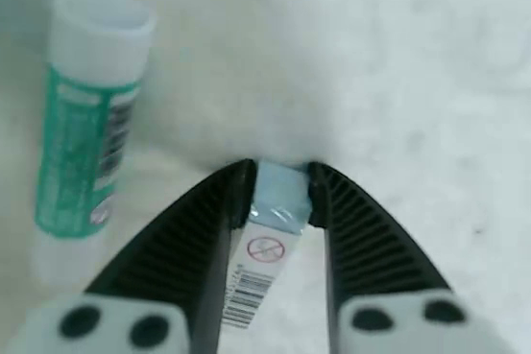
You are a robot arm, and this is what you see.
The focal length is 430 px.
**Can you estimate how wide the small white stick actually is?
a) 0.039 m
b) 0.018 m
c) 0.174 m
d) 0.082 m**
b

